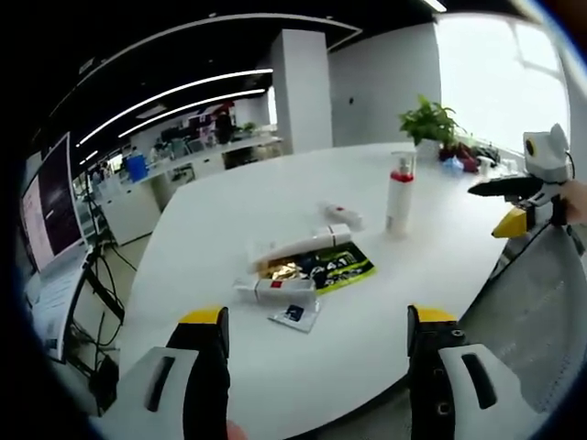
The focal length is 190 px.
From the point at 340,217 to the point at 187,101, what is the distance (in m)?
5.80

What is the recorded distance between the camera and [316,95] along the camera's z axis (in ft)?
7.98

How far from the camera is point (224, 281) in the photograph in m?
0.30

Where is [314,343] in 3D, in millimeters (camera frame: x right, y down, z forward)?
(2, 144, 207)

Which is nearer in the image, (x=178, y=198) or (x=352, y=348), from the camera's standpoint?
(x=352, y=348)

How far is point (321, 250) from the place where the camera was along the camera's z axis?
1.151 ft

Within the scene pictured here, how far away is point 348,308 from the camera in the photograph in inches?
9.75

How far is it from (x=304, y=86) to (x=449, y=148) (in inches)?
91.46

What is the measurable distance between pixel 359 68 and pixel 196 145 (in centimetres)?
310.0

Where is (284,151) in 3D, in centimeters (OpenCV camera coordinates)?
(-45.0, -119.7, 295.0)

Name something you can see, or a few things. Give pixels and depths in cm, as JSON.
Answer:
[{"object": "white worktop", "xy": [274, 201], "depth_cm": 56.9}]

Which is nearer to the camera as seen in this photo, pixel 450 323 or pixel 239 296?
pixel 450 323

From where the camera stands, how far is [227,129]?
133.52 inches

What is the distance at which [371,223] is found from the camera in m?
0.42

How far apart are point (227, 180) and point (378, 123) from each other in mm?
2579

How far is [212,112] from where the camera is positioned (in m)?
4.13

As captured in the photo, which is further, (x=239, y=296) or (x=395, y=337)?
(x=239, y=296)

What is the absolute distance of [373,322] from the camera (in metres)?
0.22
